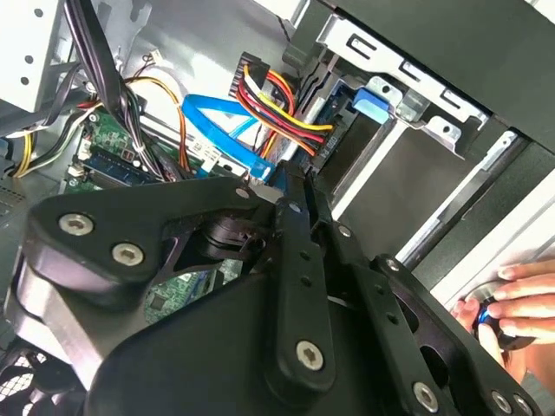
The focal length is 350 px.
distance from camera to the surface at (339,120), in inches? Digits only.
6.3
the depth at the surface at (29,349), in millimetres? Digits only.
329
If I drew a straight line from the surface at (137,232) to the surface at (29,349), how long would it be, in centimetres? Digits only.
35.4
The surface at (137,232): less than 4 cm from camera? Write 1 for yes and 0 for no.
0
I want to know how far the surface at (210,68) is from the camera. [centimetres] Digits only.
29.8
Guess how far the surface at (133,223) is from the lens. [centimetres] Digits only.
7.7
